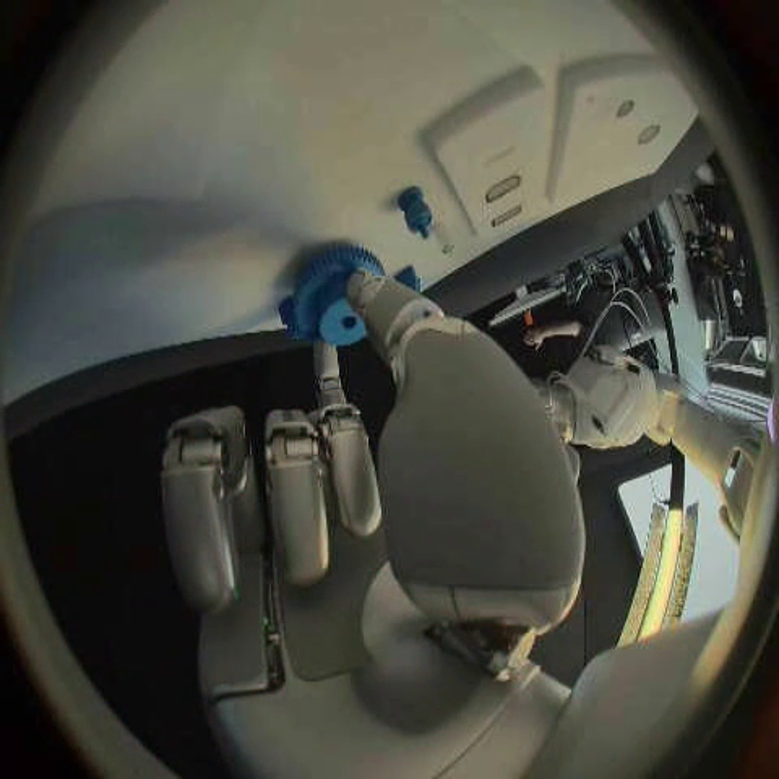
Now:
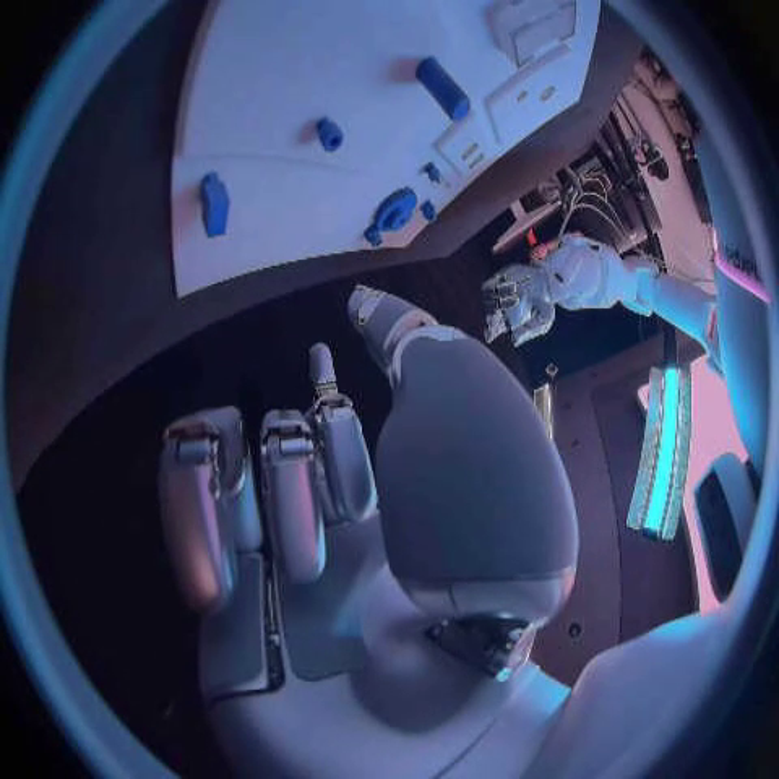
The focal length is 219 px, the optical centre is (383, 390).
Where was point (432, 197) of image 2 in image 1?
[415, 262]
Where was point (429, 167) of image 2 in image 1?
[408, 199]
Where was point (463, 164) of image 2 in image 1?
[483, 213]
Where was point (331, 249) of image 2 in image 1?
[219, 331]
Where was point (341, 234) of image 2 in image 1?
[227, 313]
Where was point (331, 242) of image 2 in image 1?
[213, 324]
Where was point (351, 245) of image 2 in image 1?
[262, 325]
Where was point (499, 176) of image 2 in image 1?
[524, 251]
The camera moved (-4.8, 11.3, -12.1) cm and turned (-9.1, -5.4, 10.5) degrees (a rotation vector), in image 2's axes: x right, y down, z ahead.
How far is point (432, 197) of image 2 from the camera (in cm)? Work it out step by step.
In image 1: (415, 262)
Lens distortion: too large to triangulate
Estimated depth ≈ 28.2 cm
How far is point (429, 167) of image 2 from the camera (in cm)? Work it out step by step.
In image 1: (408, 199)
Lens distortion: too large to triangulate
Estimated depth ≈ 20.1 cm
